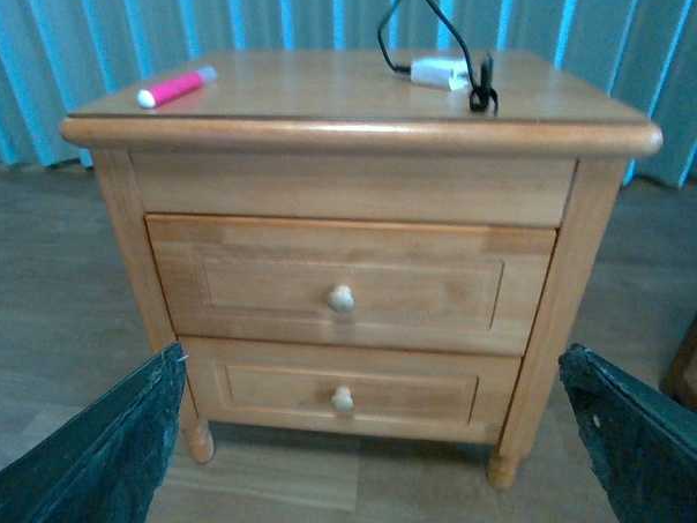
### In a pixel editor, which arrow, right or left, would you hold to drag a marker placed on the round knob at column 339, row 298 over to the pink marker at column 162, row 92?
left

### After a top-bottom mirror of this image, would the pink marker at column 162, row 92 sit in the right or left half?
left

